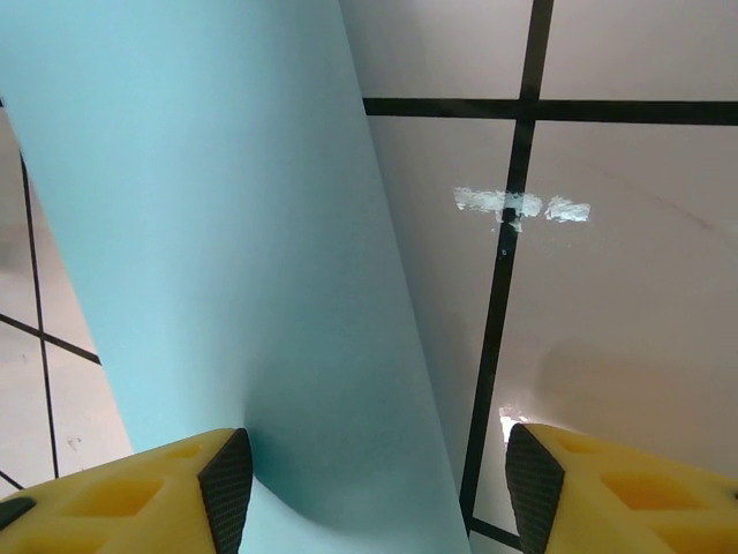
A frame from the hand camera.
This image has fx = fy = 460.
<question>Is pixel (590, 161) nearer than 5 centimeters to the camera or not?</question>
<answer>No</answer>
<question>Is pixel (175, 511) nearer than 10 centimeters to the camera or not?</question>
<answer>Yes</answer>
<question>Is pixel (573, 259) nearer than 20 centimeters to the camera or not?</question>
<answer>Yes</answer>
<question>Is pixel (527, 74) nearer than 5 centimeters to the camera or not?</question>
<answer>No</answer>
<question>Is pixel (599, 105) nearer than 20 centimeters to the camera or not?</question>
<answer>Yes</answer>
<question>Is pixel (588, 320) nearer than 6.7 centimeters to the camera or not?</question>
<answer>No</answer>
